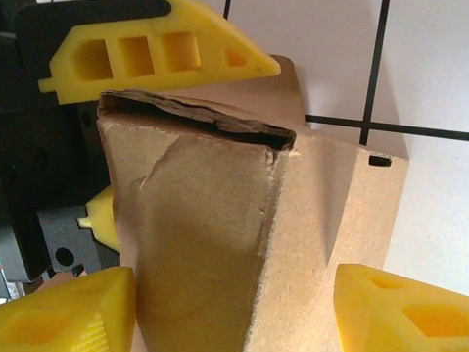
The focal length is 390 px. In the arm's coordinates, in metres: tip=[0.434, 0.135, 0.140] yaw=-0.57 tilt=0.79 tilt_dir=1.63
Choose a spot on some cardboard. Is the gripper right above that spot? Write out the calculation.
Cardboard: pixel (242, 207)
Where the gripper would land: (234, 286)
Gap right in the image ~ 0.020 m
Gap up in the image ~ 0.019 m
Image right, in the arm's axes = (cos(yaw), sin(yaw)) = (cos(-0.57), sin(-0.57)) = (0.842, -0.540)
Image up, in the arm's axes = (-sin(yaw), cos(yaw)) = (0.540, 0.842)
Move = gap right * image right + gap up * image up = 0.020 * (0.842, -0.540) + 0.019 * (0.540, 0.842) = (0.027, 0.005) m
Goal = tip + move = (0.434, 0.135) + (0.027, 0.005) = (0.461, 0.140) m
Length of the move = sqrt(0.027**2 + 0.005**2) = 0.027 m
Lined up (within 0.02 m)? 0.027 >= 0.02, so no
